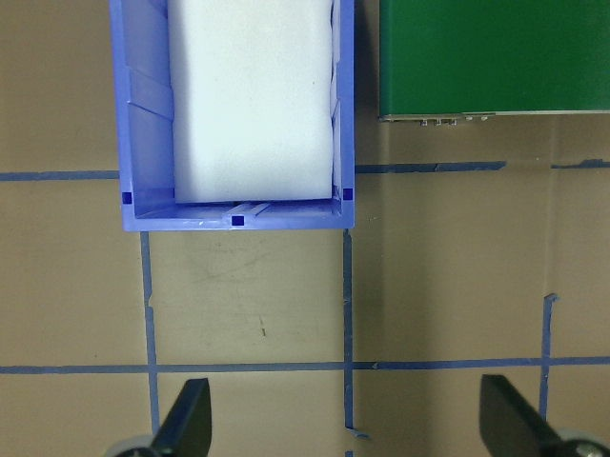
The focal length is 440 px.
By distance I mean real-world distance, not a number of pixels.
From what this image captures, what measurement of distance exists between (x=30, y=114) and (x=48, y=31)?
9.6 centimetres

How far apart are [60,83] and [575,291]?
0.648 m

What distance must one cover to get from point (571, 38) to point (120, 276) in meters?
0.547

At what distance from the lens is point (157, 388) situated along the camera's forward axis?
549 mm

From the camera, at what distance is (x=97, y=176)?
518 millimetres

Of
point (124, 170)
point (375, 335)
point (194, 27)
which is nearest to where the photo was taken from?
point (124, 170)

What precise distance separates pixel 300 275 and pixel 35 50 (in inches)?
15.73

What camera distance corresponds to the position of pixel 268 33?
1.520 ft

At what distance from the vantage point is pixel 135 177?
38.5 cm

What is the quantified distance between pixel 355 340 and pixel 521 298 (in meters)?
0.203

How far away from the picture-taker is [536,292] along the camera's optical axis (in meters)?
0.522

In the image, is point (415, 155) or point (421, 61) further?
point (415, 155)

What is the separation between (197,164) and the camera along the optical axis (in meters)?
0.473

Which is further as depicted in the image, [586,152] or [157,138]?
[586,152]

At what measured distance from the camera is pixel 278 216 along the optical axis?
38.8 cm

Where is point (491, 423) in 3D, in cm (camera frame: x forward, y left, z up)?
(13.2, -5.5, -5.8)

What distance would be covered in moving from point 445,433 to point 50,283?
51.9cm

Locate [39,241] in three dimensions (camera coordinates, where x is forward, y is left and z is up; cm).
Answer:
(53.0, 32.4, -1.5)

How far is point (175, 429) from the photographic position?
11.2 centimetres

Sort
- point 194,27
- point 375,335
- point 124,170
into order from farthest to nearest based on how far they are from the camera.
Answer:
point 375,335, point 194,27, point 124,170

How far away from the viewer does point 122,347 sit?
1.784 feet

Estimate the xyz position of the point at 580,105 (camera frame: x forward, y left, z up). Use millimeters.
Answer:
(426, -264, 120)

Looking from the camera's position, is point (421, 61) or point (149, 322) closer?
point (421, 61)
